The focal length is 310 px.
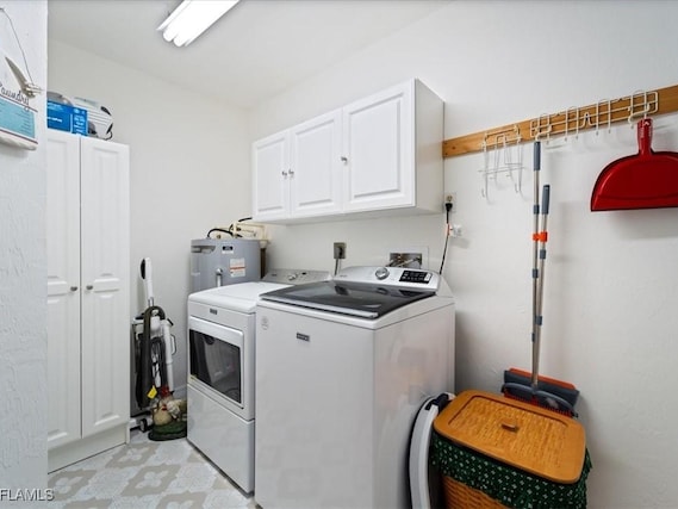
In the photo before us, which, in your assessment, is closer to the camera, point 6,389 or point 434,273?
point 6,389

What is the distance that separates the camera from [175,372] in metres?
2.78

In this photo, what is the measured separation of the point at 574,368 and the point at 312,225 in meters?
1.98

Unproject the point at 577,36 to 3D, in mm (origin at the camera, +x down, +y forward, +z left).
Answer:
(-1015, 1372, -1112)

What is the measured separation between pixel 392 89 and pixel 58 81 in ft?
7.68

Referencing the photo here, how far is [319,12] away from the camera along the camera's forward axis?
1.89m

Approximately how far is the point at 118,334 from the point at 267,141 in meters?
1.72

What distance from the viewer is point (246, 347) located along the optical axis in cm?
170

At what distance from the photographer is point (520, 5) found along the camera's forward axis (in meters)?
1.52

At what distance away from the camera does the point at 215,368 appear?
198 centimetres

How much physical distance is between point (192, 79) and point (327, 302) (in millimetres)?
2451

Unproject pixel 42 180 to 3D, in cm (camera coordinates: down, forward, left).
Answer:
(-20, 86, 79)

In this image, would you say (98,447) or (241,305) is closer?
(241,305)

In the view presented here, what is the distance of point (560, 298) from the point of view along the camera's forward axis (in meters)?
1.42

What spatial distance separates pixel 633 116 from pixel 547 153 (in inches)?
12.7

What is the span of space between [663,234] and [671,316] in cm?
33

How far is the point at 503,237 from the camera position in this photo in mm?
1585

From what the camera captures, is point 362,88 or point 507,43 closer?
point 507,43

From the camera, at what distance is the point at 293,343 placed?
1.46 metres

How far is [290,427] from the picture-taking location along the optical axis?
147 cm

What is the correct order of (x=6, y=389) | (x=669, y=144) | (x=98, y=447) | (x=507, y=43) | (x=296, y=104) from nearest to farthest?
(x=6, y=389)
(x=669, y=144)
(x=507, y=43)
(x=98, y=447)
(x=296, y=104)

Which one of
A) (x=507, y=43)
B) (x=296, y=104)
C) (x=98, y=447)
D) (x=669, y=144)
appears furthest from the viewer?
(x=296, y=104)

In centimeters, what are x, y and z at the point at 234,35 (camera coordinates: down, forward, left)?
(-149, 211, 70)
